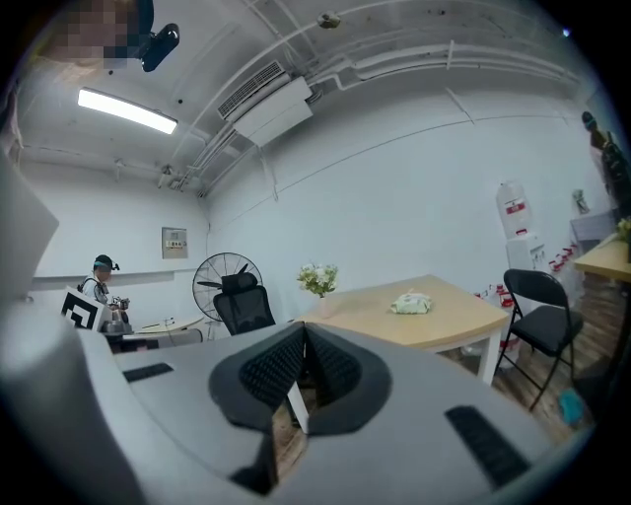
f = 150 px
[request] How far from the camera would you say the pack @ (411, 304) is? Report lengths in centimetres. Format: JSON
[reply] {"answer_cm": 56.0}
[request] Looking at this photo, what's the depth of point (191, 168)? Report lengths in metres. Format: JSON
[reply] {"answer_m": 1.818}
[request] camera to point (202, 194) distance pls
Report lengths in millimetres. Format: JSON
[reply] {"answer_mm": 2492}
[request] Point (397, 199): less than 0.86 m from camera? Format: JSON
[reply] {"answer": false}
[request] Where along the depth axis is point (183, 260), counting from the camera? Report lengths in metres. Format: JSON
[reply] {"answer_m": 2.054}
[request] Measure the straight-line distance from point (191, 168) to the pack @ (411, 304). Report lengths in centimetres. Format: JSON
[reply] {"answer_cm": 308.5}
